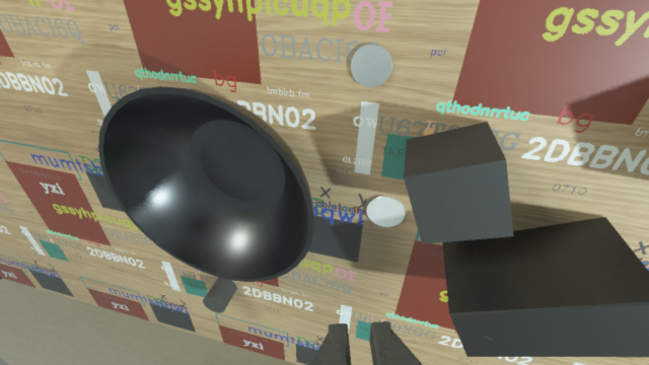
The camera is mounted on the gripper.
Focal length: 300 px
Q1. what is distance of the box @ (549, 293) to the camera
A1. 14.4 cm

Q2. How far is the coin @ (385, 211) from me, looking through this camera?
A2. 19.8 cm

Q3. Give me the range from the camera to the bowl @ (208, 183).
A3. 22.1 cm

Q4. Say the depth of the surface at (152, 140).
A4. 19.2 cm

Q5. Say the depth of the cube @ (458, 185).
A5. 13.2 cm

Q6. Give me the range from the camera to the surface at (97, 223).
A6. 29.5 cm

